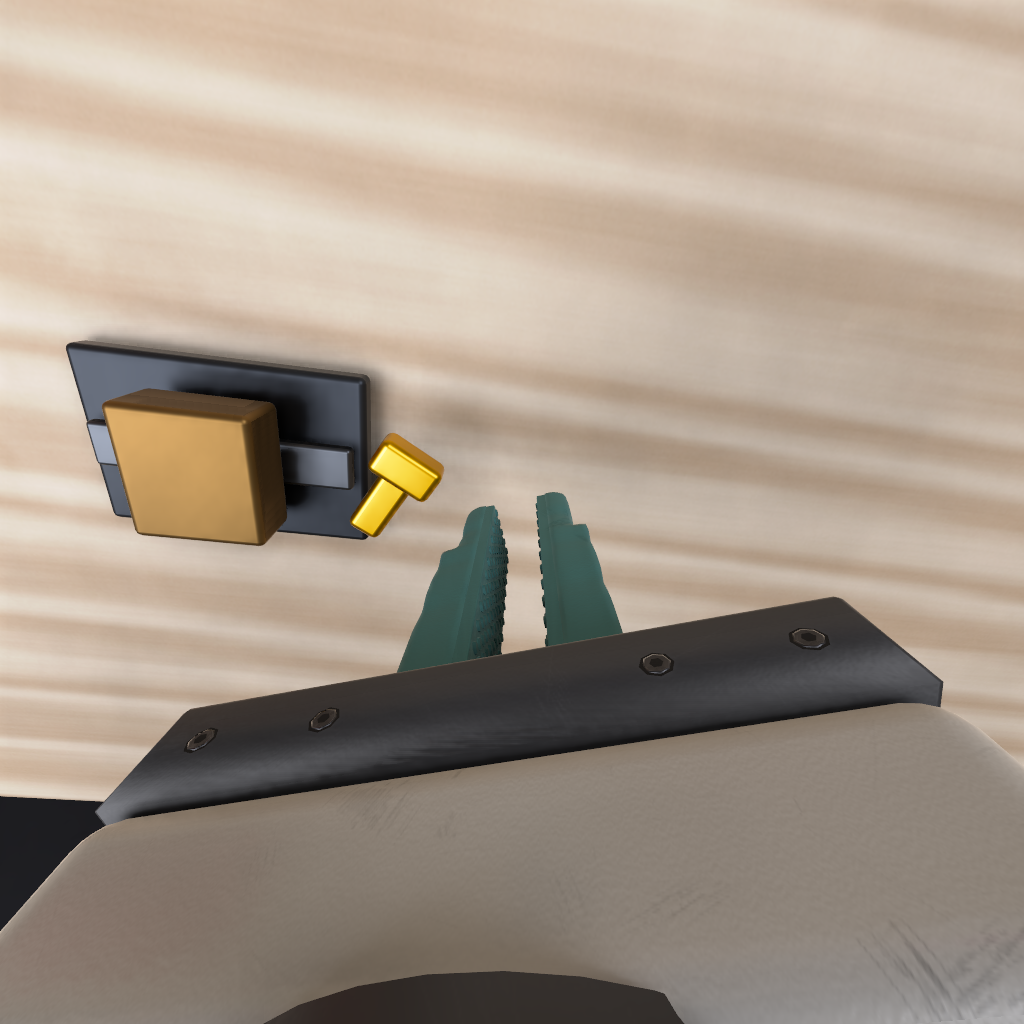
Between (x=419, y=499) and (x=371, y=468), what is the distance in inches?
0.83

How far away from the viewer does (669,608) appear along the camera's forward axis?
26.7cm

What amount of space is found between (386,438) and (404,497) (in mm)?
27

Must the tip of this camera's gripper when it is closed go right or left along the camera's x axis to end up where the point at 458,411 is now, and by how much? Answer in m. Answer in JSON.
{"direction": "left", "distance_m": 0.029}

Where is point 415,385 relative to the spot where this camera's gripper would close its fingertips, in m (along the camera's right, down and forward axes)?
(-0.047, -0.063, 0.021)

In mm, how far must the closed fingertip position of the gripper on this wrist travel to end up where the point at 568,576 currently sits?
72

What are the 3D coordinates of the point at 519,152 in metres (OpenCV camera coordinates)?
(0.003, -0.132, 0.169)

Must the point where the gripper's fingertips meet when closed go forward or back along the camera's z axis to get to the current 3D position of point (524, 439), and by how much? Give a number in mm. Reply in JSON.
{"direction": "forward", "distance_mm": 33}

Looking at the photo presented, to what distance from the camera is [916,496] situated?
237 millimetres

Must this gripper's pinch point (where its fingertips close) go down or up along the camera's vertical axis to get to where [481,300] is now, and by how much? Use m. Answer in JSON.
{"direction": "up", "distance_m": 0.094}

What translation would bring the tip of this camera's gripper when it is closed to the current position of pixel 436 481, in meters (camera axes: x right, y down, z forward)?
(-0.032, -0.018, -0.012)

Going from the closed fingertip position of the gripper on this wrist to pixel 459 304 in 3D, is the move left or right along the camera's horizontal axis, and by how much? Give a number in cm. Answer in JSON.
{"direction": "left", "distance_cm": 2.6}

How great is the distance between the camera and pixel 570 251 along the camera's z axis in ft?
0.604

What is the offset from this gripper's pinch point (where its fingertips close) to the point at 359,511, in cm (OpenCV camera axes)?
(-6.6, -0.6, 0.2)

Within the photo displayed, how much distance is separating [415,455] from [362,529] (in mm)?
43

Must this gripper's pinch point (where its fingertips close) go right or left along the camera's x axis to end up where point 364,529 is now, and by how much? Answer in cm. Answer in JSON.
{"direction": "left", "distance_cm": 6.5}

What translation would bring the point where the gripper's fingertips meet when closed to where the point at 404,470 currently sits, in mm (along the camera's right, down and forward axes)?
(-44, -22, -14)

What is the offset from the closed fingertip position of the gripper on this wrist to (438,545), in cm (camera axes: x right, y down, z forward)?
(-4.3, 1.2, 5.9)

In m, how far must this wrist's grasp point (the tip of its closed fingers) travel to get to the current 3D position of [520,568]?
0.071

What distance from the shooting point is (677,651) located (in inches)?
2.63
